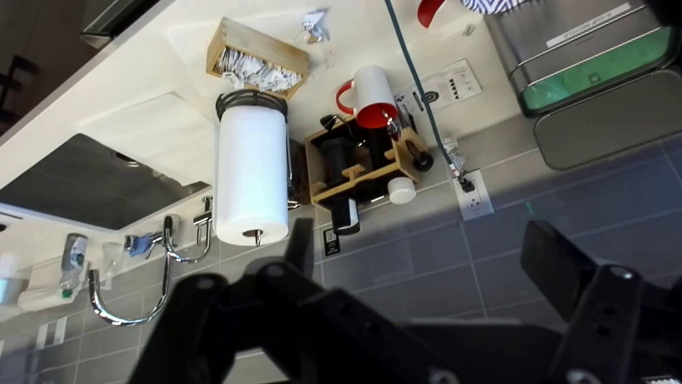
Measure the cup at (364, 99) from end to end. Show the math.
Actual span ≈ 12.7 cm
Endpoints: (356, 72), (374, 128)
Span in pixels = √((374 - 356)² + (128 - 72)²) = 59 px
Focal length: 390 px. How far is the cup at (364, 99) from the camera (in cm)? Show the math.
Depth = focal length × actual span / span in pixels = 390 × 12.7 / 59 = 83.9 cm
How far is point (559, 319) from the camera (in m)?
0.746
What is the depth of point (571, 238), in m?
0.777
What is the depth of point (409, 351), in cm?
7.5
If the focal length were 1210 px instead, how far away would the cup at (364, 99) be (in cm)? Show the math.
Depth = focal length × actual span / span in pixels = 1210 × 12.7 / 59 = 260.5 cm
